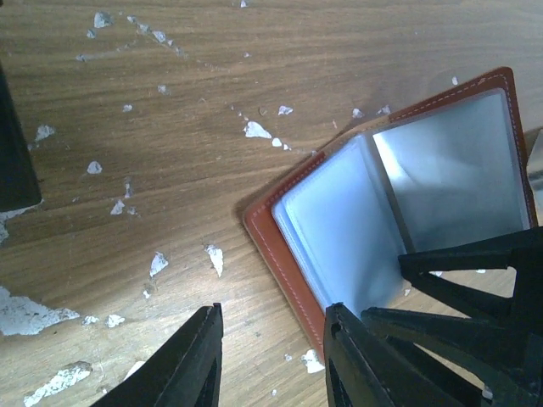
Question: Which word, left or right, makes 'the wallet at pixel column 425, row 177 is not to the ___ of the gripper' true from the camera's view?
Answer: Left

Question: In image pixels, stepping by dx = x of the wallet at pixel column 425, row 177 minus x of the leather at pixel column 259, row 220 moves you which way, right or left?
Answer: Right

